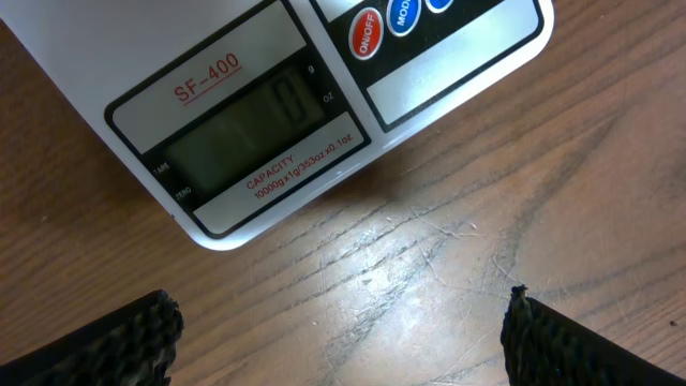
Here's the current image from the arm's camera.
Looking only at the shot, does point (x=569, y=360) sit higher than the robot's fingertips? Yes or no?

no

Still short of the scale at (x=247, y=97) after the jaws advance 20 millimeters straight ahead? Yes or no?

yes

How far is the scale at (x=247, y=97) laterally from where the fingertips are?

31 millimeters to the left

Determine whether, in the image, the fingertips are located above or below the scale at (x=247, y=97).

below

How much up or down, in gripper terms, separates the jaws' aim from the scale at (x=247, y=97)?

51 millimeters up

